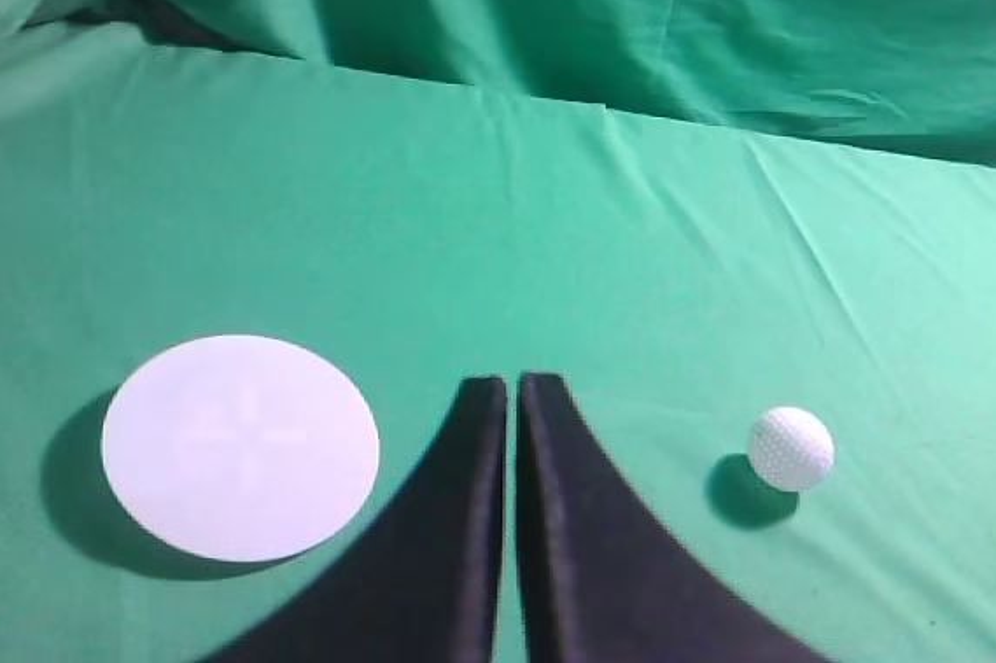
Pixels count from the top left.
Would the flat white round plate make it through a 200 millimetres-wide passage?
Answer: Yes.
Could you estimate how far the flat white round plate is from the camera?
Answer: Approx. 376 millimetres.
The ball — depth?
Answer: Approx. 406 millimetres.
